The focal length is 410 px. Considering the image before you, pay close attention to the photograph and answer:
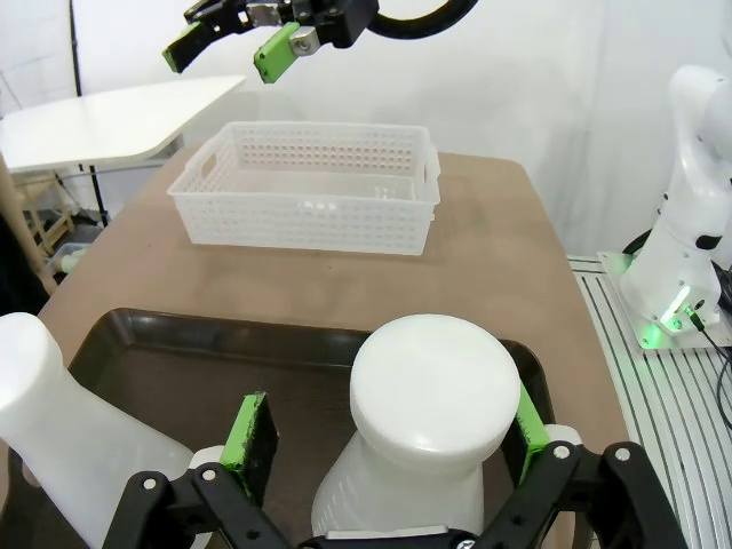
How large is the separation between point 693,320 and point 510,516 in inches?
26.72

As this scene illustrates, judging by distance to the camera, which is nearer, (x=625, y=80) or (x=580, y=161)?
(x=625, y=80)

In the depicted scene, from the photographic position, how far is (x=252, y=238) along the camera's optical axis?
0.433 meters

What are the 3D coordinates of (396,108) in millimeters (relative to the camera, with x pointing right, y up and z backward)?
(104, 590, -1341)

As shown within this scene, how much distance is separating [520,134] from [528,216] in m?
1.029

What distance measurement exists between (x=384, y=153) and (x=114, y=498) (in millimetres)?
523

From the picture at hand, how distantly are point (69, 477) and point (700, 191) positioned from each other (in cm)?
73.2

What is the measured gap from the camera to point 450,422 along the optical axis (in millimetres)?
96

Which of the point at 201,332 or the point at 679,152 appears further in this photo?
the point at 679,152

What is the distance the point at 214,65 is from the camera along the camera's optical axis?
120.4 centimetres

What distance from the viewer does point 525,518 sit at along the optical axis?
72mm

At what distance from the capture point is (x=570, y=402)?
30.5 cm

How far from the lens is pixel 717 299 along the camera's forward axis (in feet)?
1.793

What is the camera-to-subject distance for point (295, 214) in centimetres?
40.8

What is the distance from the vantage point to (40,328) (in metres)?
0.121

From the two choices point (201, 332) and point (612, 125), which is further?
point (612, 125)

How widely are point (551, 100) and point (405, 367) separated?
150.0cm

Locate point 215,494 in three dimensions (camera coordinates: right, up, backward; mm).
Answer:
(-35, -51, -85)

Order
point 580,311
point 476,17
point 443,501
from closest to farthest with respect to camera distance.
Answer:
point 443,501 → point 580,311 → point 476,17

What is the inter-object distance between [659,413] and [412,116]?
1.199 m

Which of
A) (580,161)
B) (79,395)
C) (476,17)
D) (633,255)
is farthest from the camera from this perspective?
(580,161)

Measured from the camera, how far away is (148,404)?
0.291m

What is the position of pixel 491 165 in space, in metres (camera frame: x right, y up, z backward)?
(0.202, 0.185, -0.633)
